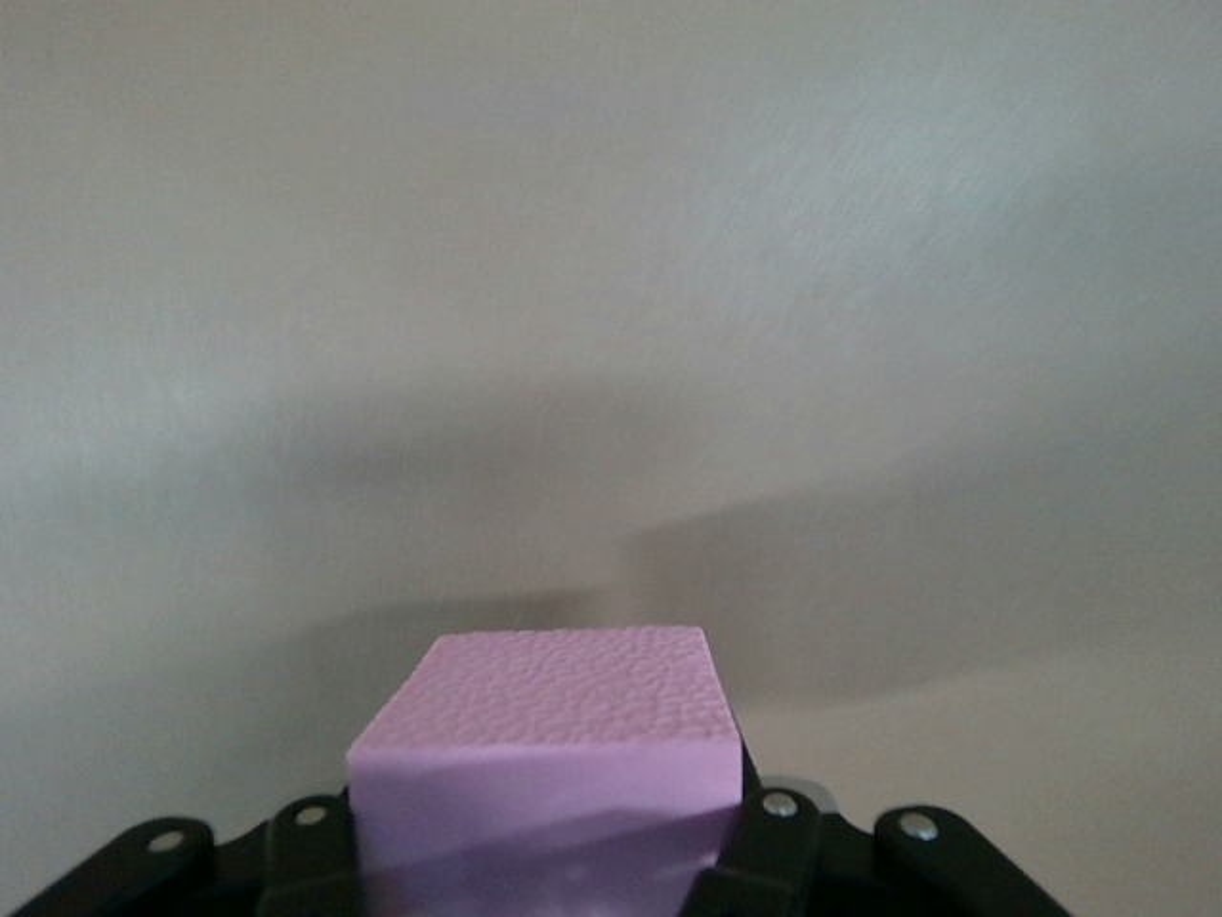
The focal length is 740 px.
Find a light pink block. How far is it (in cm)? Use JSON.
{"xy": [545, 772], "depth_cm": 10.7}
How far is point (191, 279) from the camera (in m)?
0.221
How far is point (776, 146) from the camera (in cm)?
21.3
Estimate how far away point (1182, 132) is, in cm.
21.0
